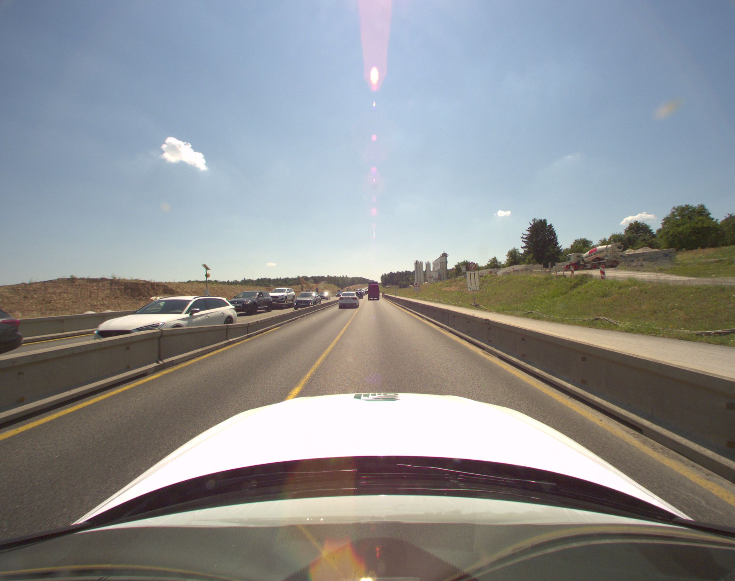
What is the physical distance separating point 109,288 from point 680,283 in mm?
72185

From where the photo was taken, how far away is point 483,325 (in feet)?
23.7

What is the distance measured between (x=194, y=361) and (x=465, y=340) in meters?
7.16

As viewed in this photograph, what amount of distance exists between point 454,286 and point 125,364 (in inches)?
2020

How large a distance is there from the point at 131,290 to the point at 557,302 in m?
65.6

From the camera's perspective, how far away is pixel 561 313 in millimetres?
17084

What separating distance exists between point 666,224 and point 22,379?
111m

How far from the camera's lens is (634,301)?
15.2 m

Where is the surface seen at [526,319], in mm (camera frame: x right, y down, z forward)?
(8230, 1593, 14698)

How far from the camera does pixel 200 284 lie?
69.5 meters

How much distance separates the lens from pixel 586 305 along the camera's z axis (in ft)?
57.6

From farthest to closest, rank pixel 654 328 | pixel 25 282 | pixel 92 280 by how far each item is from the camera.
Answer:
pixel 92 280, pixel 25 282, pixel 654 328

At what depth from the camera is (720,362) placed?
18.4ft

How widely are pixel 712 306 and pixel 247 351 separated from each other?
17970mm

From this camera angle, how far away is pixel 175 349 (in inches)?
238

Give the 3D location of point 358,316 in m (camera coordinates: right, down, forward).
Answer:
(-0.83, 1.65, 16.52)

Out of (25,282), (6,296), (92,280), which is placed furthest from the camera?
(92,280)

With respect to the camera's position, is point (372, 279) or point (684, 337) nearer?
point (684, 337)

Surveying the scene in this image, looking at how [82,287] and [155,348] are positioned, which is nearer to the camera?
[155,348]

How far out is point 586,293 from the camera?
1974 centimetres

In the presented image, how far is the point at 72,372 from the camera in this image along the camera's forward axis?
4.00 metres

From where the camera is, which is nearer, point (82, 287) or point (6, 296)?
point (6, 296)

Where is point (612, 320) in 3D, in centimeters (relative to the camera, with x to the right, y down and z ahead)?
(1016, 132, 1164)
